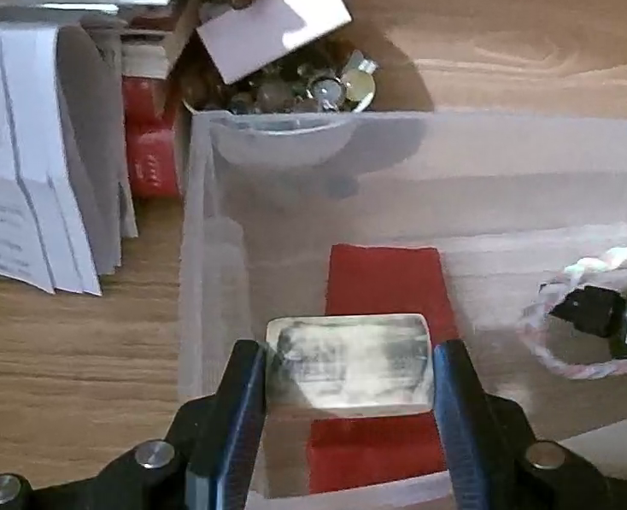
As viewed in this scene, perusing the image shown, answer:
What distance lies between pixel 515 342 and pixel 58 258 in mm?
212

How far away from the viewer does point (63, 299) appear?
0.774 ft

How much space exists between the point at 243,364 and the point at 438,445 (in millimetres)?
85

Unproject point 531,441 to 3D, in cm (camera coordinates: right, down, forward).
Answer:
(3.7, 3.3, 8.0)

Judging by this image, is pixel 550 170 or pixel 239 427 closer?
pixel 239 427

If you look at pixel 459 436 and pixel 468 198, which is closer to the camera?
pixel 459 436

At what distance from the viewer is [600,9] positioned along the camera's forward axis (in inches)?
12.09

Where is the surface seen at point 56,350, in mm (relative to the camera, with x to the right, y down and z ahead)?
(-117, 44, 216)

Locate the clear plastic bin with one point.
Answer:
(437,149)

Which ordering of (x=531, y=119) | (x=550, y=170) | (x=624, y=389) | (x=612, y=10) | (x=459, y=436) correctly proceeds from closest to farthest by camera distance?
(x=459, y=436), (x=624, y=389), (x=531, y=119), (x=550, y=170), (x=612, y=10)

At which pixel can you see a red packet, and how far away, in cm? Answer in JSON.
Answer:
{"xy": [383, 273], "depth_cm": 24.4}

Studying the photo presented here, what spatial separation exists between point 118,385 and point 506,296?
184 mm

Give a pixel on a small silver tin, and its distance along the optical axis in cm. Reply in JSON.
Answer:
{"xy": [347, 372], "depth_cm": 12.0}

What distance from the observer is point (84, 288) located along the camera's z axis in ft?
0.767

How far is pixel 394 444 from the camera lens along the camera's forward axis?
0.522ft

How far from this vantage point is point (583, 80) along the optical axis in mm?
349

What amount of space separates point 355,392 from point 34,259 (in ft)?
0.582

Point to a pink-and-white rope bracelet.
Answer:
[614,369]

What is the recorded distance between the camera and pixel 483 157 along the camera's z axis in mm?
240

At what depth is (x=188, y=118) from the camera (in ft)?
0.891

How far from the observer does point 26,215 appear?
0.202 meters
